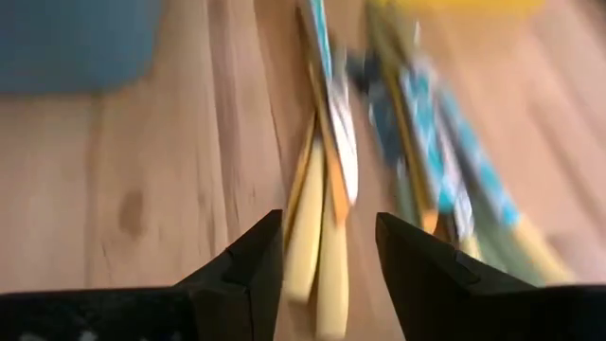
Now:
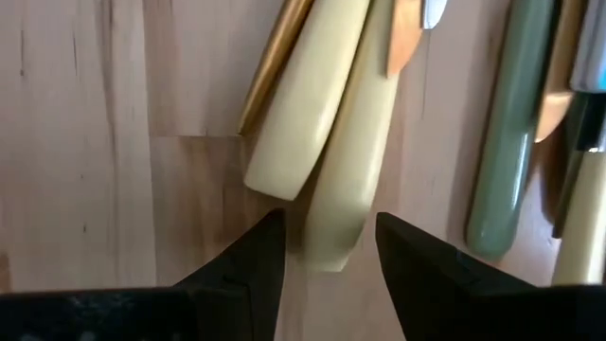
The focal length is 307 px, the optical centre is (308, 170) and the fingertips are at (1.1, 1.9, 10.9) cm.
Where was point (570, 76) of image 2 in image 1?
[426, 200]
